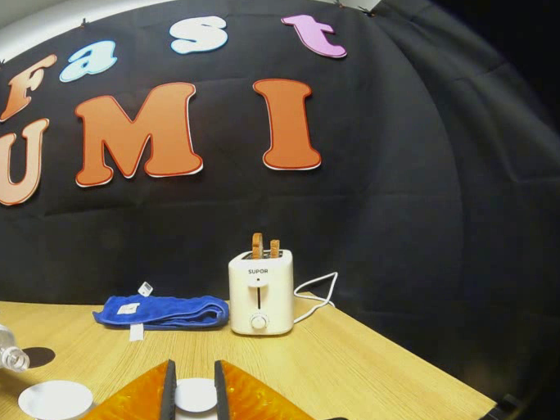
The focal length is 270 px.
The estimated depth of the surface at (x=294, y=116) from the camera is 650 millimetres.
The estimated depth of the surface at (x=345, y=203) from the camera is 662 millimetres.
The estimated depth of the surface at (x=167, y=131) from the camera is 611 millimetres.
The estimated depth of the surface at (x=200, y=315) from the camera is 458 millimetres.
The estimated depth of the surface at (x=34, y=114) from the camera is 542 millimetres.
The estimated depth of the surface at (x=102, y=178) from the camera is 571 millimetres.
